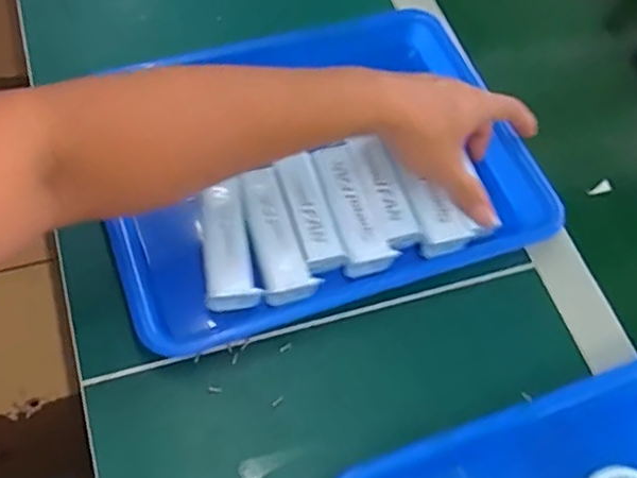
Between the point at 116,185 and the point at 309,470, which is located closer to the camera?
the point at 116,185

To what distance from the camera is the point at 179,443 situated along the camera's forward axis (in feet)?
1.360

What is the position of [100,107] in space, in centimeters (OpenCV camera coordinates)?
(-11.3, -6.8, 32.8)

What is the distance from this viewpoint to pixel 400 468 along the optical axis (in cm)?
40.7

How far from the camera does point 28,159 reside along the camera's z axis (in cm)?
30.6

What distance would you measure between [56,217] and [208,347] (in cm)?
14.4

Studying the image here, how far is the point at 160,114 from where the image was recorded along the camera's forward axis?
34.9cm

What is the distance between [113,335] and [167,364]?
0.137 feet

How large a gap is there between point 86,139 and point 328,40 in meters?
0.310

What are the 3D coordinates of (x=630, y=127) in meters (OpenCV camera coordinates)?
(0.302, -0.108, 0.647)

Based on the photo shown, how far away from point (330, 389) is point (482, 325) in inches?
5.05

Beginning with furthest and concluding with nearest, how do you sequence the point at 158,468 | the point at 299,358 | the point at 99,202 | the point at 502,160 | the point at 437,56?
the point at 437,56 → the point at 502,160 → the point at 299,358 → the point at 158,468 → the point at 99,202

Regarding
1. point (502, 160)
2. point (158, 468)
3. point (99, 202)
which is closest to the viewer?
point (99, 202)

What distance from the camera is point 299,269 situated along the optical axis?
1.496 feet

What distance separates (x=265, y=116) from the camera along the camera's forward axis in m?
0.387

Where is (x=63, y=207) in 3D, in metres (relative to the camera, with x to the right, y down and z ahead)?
(-0.134, -0.016, 0.330)

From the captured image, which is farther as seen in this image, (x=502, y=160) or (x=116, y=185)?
(x=502, y=160)

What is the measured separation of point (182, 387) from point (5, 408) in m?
0.374

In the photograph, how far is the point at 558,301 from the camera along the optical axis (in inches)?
19.86

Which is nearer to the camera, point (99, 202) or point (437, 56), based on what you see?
point (99, 202)

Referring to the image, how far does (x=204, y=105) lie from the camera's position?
36.2 centimetres

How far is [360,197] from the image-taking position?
490mm

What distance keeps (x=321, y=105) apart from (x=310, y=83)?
15 millimetres
